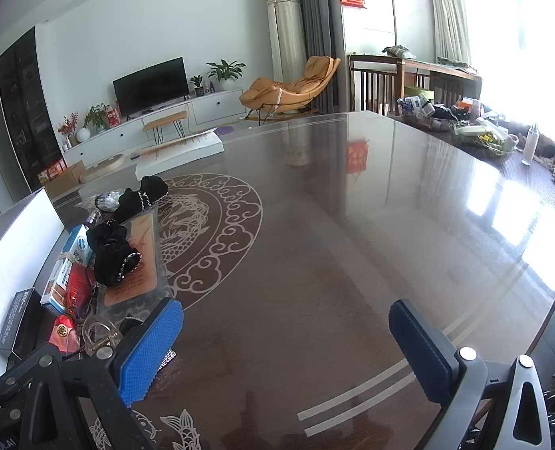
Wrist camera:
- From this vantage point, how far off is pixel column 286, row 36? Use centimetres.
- 214.1 centimetres
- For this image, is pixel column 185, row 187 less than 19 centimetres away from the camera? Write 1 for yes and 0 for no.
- 0
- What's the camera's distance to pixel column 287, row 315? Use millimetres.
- 198 millimetres
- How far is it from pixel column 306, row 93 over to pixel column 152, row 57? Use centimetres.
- 189.8 centimetres
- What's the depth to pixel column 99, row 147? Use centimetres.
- 226.4 centimetres
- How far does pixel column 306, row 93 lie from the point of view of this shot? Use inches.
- 75.7 inches
